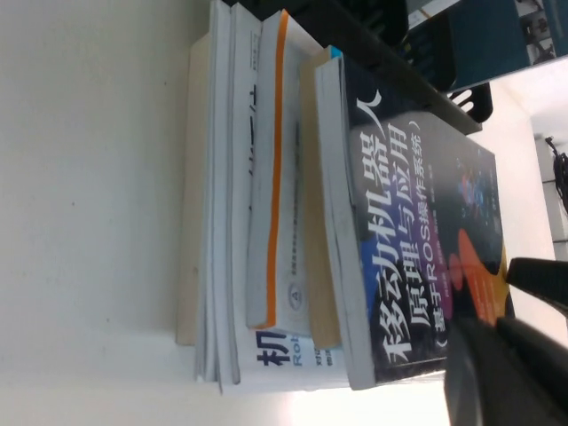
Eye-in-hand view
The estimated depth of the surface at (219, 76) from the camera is 30 centimetres.
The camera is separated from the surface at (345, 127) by 29 centimetres.
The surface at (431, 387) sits 51 centimetres from the camera.
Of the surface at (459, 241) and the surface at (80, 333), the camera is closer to the surface at (80, 333).
